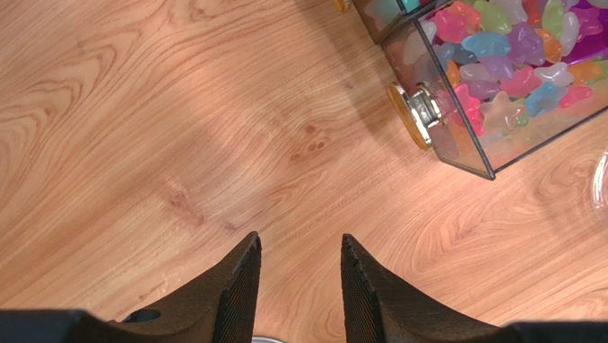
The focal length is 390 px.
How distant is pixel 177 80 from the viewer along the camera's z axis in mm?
232

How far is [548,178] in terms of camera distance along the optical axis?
0.238m

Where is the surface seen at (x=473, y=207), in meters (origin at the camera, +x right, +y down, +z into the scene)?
(0.106, 0.023, 0.241)

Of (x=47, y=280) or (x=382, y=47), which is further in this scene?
(x=47, y=280)

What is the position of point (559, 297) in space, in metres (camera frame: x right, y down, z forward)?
(0.167, 0.083, 0.247)

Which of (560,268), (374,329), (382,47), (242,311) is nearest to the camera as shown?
(374,329)

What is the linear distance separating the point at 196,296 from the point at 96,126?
19.2 cm

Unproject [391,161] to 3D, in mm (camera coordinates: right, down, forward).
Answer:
(53, -6, 237)

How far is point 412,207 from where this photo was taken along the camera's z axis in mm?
241

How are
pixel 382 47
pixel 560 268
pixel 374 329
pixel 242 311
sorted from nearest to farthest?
pixel 374 329 < pixel 242 311 < pixel 382 47 < pixel 560 268

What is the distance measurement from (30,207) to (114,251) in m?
0.059

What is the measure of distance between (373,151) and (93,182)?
0.174 m

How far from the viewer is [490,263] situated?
0.804ft

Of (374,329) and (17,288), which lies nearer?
(374,329)

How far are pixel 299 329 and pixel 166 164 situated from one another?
0.447 feet

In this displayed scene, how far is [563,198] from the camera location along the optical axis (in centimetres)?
24.0

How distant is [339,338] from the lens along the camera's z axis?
9.90 inches

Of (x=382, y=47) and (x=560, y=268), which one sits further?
(x=560, y=268)

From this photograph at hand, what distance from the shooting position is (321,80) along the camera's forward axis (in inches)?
9.13

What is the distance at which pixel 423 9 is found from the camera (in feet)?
0.555

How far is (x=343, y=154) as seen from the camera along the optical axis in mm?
237

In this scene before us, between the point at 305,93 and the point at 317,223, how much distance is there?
3.12 inches

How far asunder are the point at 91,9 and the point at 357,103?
16.5cm
